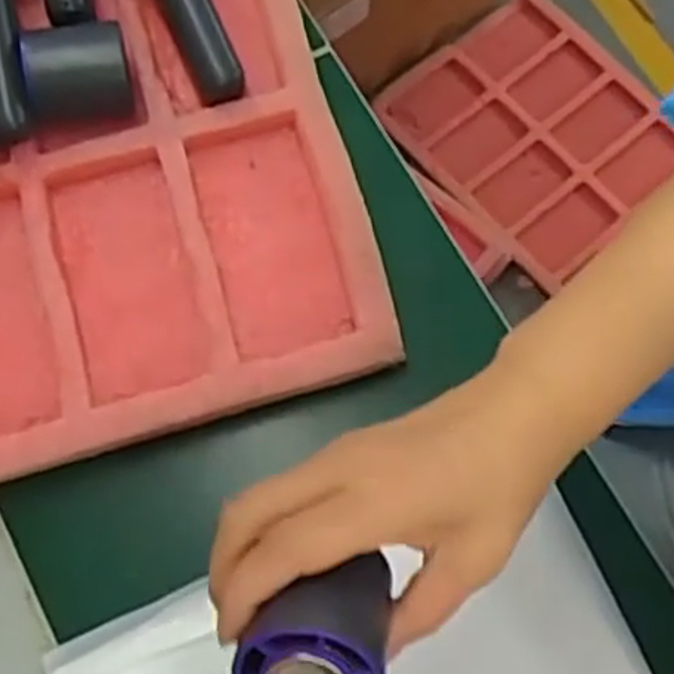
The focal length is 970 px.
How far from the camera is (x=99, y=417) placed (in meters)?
0.506

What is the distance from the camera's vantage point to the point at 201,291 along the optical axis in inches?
21.02

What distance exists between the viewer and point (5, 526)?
1.683ft

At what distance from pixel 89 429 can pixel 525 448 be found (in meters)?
0.252

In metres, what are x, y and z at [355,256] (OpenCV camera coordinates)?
(0.010, -0.044, 0.530)

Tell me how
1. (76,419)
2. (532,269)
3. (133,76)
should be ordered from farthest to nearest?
(532,269) → (133,76) → (76,419)

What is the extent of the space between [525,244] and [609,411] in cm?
100.1

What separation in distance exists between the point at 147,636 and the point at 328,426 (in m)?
0.149

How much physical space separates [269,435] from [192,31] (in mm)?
236

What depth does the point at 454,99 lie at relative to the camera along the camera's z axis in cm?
142.2

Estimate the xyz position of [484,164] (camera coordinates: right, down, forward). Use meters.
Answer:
(0.211, -0.248, 1.391)

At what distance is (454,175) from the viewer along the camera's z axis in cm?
138.3

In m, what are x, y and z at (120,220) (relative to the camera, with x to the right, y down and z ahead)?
(-0.124, -0.067, 0.551)

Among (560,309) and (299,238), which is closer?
(560,309)

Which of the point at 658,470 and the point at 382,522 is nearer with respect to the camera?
the point at 382,522

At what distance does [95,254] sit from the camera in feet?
1.789

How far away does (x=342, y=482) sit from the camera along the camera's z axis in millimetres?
341

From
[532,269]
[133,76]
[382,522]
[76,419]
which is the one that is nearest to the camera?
[382,522]

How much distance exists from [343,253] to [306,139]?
2.95 inches

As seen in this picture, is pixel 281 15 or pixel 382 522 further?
pixel 281 15

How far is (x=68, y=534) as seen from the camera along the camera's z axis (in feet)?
1.708

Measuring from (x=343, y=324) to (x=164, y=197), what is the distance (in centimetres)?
12.7

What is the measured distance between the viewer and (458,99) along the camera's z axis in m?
1.424
